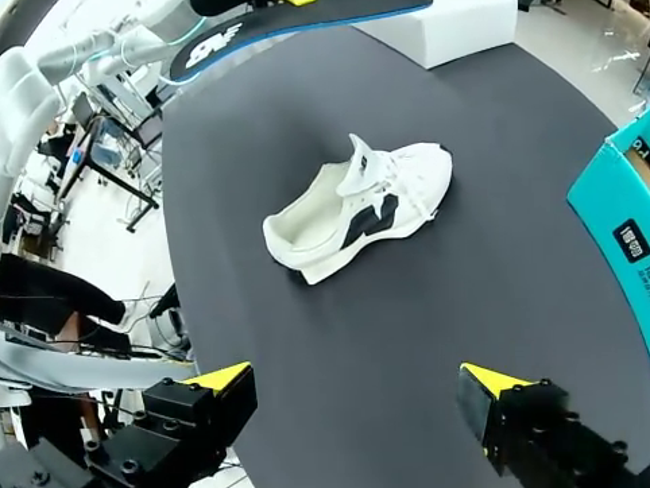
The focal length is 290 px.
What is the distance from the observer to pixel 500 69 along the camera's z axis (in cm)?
45.5

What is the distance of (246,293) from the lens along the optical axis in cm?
45.1

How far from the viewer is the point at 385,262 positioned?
394 mm

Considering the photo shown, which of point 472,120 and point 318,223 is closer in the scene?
point 318,223

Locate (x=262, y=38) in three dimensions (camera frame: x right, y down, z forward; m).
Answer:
(-0.057, -0.171, 0.187)

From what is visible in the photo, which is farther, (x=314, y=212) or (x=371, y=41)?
(x=371, y=41)

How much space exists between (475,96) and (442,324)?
44.0 centimetres

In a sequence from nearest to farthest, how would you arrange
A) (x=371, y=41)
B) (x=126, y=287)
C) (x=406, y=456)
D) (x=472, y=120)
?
1. (x=406, y=456)
2. (x=472, y=120)
3. (x=371, y=41)
4. (x=126, y=287)

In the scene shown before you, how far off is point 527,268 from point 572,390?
0.195 m

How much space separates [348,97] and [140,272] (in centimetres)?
187.1

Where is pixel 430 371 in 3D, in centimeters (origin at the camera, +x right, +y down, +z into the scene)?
(13.5, 16.5, 32.3)

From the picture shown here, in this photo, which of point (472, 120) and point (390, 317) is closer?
point (390, 317)

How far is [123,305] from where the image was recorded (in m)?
1.640

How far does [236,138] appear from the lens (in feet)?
1.993

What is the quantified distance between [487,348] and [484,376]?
287mm

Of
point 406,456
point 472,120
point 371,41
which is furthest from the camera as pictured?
point 371,41

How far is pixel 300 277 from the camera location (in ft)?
1.407

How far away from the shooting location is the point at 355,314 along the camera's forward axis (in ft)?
1.253

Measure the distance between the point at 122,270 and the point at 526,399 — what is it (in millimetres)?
2445

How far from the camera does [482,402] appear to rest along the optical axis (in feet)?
0.243

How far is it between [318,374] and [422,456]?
0.189 metres

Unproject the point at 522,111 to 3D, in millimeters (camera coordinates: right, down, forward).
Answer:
(369, -270, 406)

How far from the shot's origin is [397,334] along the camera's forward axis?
1.162 feet
